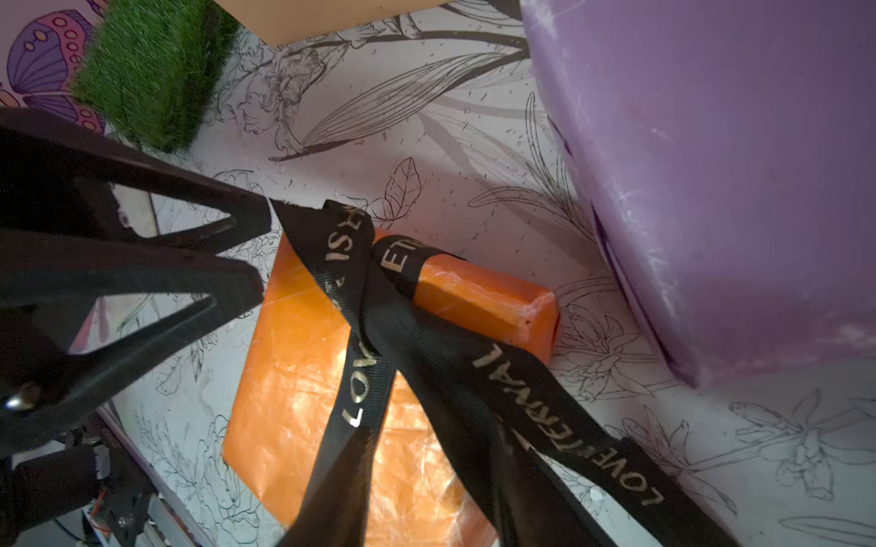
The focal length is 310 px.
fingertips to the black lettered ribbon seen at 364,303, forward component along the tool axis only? 3.5 cm.
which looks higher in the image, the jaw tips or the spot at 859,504 In the image, the jaw tips appear higher than the spot at 859,504.
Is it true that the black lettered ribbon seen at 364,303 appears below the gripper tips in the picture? No.
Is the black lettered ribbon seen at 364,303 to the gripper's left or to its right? Left for the black lettered ribbon seen at 364,303.
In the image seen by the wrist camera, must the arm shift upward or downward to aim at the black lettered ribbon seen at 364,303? Shift up.
